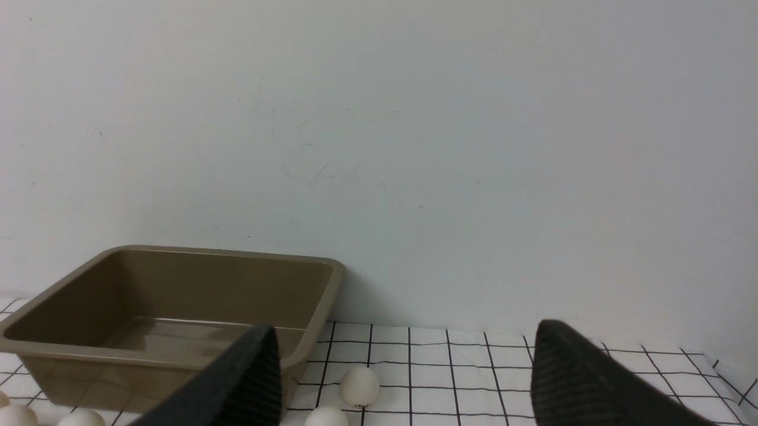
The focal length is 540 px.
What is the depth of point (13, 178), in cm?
67.2
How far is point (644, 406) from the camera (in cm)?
8.1
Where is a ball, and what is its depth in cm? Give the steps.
Position in the image: (359, 386)
Opposite edges: (341, 380), (378, 392)
Span in the image = √((378 - 341)² + (392 - 380)²) = 39 px
True span ≈ 3.9 cm
Distance = focal length · true span / span in the image = 540 · 3.9 / 39 = 54.0 cm
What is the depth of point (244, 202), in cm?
65.2
